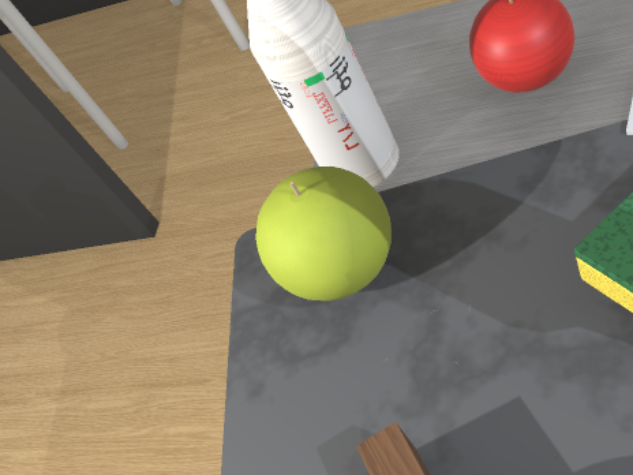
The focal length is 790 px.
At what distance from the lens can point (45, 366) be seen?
5.112 feet

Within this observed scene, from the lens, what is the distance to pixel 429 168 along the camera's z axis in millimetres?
540

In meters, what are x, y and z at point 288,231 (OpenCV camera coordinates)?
(-0.016, -0.004, 0.452)

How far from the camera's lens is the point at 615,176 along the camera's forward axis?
1.547 ft

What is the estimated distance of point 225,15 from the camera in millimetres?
1876

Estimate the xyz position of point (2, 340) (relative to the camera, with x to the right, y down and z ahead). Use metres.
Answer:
(-0.639, 0.210, 1.655)

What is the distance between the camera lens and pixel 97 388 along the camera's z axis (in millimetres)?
1469

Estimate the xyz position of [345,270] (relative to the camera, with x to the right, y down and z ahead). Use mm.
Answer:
(17, 19, 453)

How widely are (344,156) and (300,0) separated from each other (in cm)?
11.1

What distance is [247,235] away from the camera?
56.9 centimetres

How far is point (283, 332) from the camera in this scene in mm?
503

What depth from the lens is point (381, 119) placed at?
1.742 ft

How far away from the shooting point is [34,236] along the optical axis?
1715 millimetres
